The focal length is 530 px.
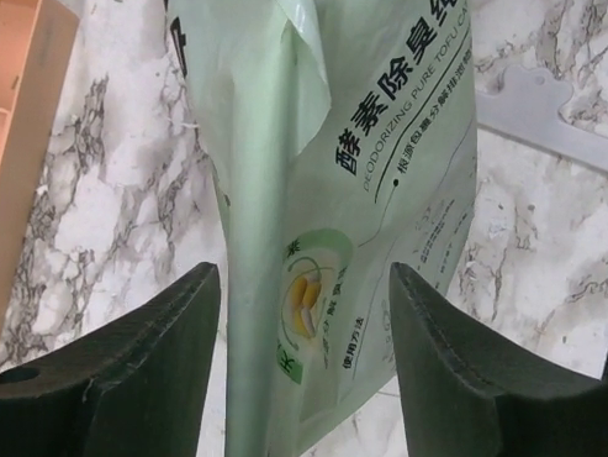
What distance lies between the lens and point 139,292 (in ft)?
1.223

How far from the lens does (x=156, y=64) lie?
375mm

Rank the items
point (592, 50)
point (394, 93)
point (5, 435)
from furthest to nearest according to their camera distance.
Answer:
point (592, 50) > point (394, 93) > point (5, 435)

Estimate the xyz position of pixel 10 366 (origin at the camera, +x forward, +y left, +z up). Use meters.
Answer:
(0.383, 0.204, -0.096)

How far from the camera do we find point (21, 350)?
1.254 ft

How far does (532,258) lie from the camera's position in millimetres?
342

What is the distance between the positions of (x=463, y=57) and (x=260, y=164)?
0.292 ft

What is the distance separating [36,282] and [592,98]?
1.311 ft

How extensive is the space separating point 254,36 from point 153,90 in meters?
0.288

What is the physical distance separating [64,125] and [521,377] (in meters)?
0.381

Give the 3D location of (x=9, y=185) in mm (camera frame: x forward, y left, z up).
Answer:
(355, 192, 28)

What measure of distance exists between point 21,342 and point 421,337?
0.365m

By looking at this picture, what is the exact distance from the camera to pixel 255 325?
11.8 centimetres

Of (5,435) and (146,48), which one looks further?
(146,48)

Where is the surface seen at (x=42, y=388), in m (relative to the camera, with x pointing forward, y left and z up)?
(0.066, 0.031, -0.019)

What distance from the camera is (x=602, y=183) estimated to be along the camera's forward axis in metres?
0.337

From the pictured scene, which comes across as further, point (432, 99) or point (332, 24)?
point (432, 99)

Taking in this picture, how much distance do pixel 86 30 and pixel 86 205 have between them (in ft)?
0.412

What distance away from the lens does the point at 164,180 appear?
1.222 ft

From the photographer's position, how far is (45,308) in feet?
1.250

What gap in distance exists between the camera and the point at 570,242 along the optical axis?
1.113 feet

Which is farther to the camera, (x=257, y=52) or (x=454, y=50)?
(x=454, y=50)

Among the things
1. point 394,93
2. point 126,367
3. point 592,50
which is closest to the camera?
point 126,367
